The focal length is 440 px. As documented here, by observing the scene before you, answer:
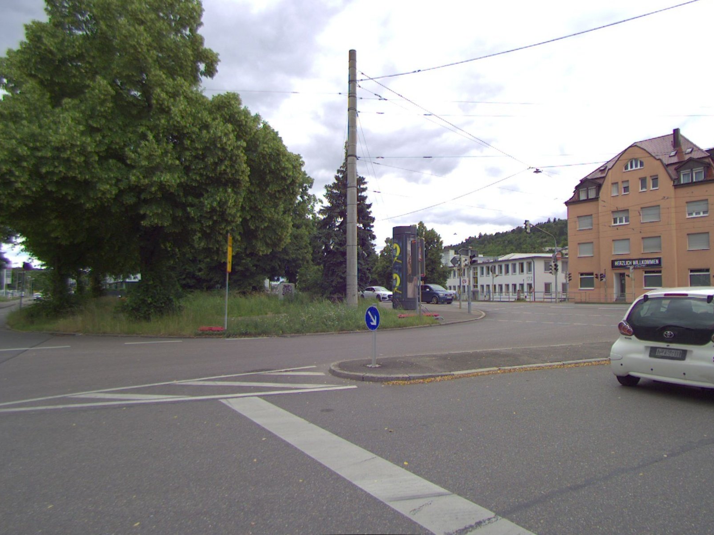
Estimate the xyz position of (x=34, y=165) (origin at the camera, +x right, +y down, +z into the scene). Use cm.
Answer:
(-1154, -352, 1623)

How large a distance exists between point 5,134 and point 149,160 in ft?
13.6

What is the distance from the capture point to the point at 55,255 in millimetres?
23838

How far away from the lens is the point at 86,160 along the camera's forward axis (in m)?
14.7

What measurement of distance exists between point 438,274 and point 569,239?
26.2 m

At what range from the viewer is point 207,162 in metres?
15.9

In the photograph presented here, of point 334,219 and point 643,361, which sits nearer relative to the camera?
point 643,361

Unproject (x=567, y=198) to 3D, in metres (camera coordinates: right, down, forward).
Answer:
(25.83, -8.11, 52.89)

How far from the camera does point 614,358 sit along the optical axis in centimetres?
589

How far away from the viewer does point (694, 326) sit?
521cm

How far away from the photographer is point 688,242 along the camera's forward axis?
4353 centimetres

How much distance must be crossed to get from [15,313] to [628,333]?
26.4 m

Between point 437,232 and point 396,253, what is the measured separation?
175 ft

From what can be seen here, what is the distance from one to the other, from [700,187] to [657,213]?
14.2ft

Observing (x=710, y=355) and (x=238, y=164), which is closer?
(x=710, y=355)

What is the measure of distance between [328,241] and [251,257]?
7.54m

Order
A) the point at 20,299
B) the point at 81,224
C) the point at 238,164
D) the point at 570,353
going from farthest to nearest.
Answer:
1. the point at 20,299
2. the point at 81,224
3. the point at 238,164
4. the point at 570,353

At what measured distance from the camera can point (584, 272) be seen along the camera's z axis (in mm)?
51662

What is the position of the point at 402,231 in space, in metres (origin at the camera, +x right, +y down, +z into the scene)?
(2.73, -2.07, 25.97)

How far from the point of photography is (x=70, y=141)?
1401cm

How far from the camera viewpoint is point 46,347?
10757 millimetres

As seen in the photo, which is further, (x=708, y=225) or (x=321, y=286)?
(x=708, y=225)

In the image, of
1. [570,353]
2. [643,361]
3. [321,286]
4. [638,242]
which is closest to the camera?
[643,361]
